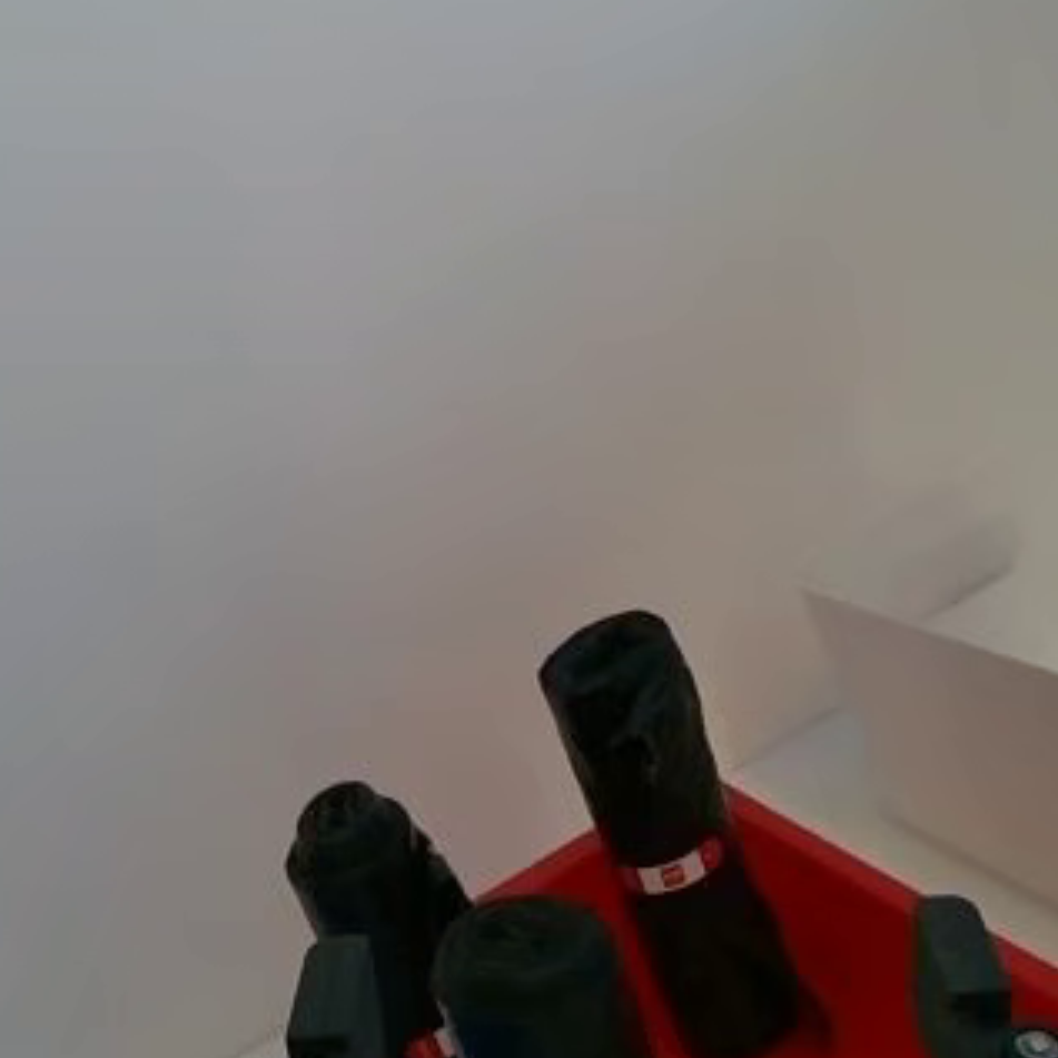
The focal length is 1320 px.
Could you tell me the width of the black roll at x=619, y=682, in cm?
About 3.8 centimeters.
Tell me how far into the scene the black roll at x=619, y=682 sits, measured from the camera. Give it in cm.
The depth is 38.8 centimeters.
